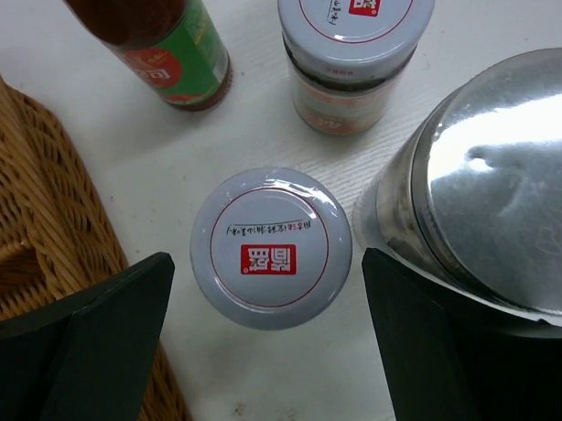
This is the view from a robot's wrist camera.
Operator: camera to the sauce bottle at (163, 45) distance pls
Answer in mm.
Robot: 163
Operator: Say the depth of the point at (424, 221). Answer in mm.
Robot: 87
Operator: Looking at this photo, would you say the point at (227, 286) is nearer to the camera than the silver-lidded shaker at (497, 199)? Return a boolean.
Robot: False
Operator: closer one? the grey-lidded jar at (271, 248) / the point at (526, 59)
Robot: point at (526, 59)
